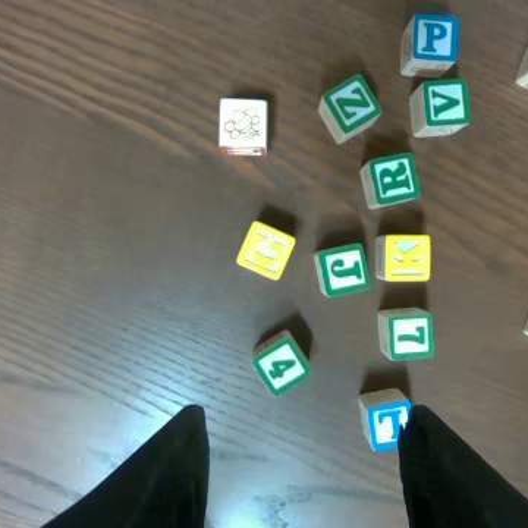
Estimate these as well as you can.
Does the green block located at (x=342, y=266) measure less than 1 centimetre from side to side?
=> no
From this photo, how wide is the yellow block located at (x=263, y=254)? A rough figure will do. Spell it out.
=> three centimetres
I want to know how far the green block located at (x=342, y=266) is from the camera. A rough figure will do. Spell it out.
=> thirty-one centimetres
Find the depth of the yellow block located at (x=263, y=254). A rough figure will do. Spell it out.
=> thirty-one centimetres
